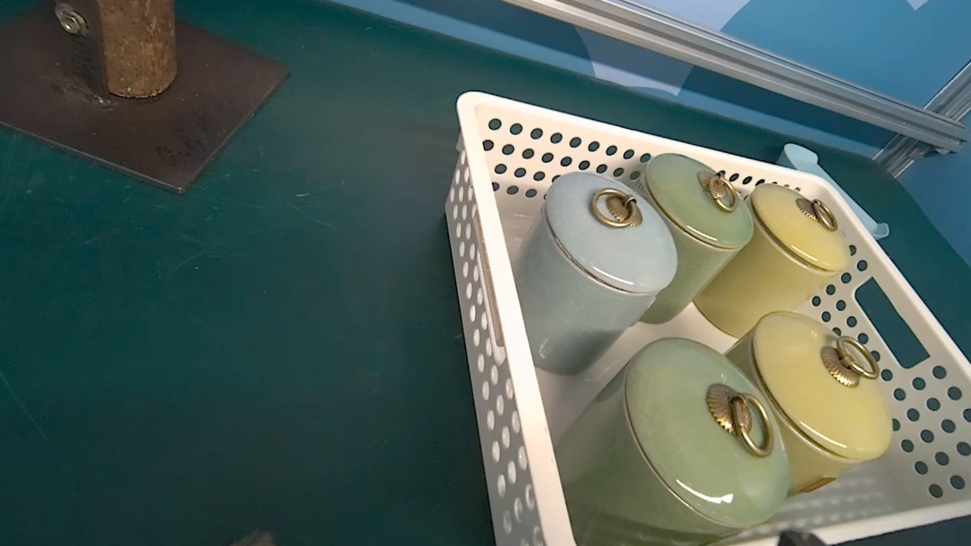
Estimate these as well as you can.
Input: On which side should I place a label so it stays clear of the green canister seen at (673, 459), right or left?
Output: left
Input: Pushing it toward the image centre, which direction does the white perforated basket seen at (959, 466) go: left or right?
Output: left
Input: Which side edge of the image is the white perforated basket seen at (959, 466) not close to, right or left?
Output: left
